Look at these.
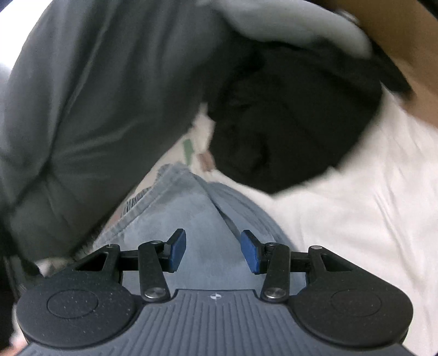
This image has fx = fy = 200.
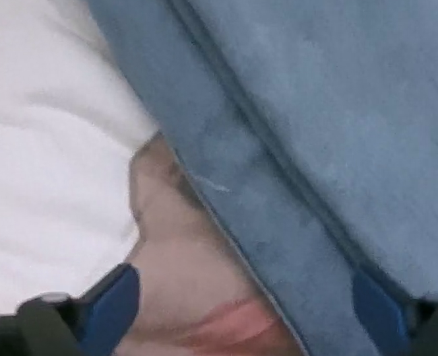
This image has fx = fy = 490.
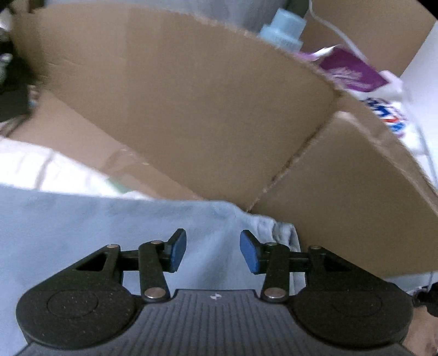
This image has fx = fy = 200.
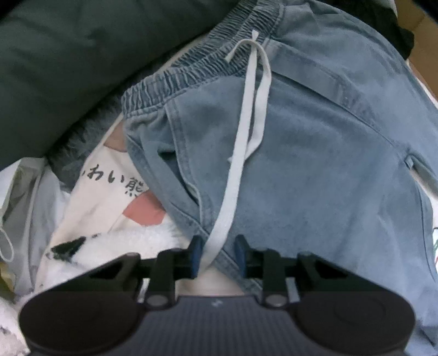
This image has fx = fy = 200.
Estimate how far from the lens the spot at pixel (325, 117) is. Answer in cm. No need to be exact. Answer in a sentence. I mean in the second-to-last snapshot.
The z-distance from the camera to the spot at pixel (325, 117) is 13 cm.

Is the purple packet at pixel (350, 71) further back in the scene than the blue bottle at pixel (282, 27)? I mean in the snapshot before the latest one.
no

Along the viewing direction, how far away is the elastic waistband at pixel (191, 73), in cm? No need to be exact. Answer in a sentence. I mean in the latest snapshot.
The photo places the elastic waistband at pixel (191, 73) at a depth of 20 cm.

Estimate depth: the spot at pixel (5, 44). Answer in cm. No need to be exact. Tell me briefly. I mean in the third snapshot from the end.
The spot at pixel (5, 44) sits 20 cm from the camera.

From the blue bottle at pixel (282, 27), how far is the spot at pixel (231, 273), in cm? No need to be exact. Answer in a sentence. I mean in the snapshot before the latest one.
The vector from the blue bottle at pixel (282, 27) to the spot at pixel (231, 273) has a length of 30 cm.

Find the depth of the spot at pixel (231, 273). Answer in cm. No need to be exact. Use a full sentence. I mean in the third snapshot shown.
The camera's distance to the spot at pixel (231, 273) comes out to 20 cm.

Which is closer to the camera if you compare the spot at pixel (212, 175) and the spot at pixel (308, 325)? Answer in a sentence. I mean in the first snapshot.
Between the spot at pixel (212, 175) and the spot at pixel (308, 325), the one that comes first in depth is the spot at pixel (308, 325).

